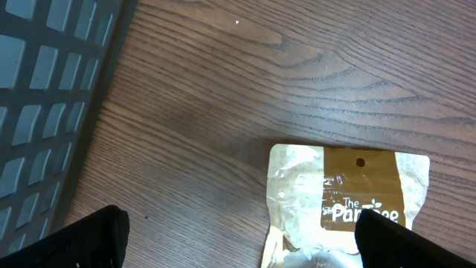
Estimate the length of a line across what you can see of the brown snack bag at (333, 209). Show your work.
Real size ≈ 12.5 cm
Edge pixels: (267, 205), (416, 215)
Size in the image = √((416 - 267)² + (215 - 205)²) = 149 px
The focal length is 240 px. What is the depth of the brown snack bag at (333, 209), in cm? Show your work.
Distance = focal length × real size / size in the image = 240 × 12.5 / 149 = 20.1 cm
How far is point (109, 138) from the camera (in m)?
0.245
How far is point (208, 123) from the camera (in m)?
0.235
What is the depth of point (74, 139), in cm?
20.2
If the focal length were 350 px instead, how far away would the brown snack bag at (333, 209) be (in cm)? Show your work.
Distance = focal length × real size / size in the image = 350 × 12.5 / 149 = 29.4 cm
